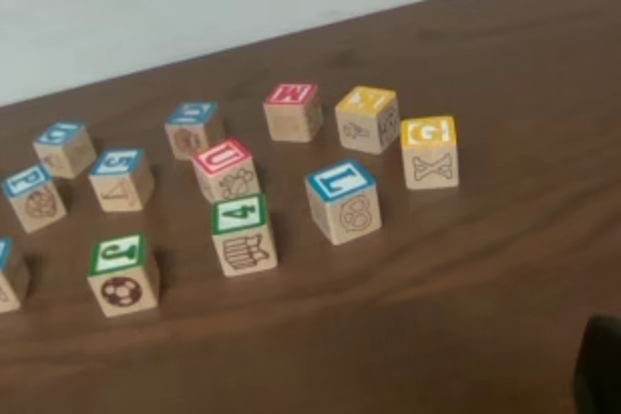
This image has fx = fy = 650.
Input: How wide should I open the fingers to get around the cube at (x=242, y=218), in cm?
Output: About 3.1 centimeters
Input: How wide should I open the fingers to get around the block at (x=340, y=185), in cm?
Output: About 3.6 centimeters
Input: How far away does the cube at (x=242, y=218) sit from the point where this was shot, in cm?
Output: About 34.8 centimeters
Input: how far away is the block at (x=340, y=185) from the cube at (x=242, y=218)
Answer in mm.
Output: About 56 millimeters
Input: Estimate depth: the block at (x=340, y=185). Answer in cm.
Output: About 35.1 centimeters
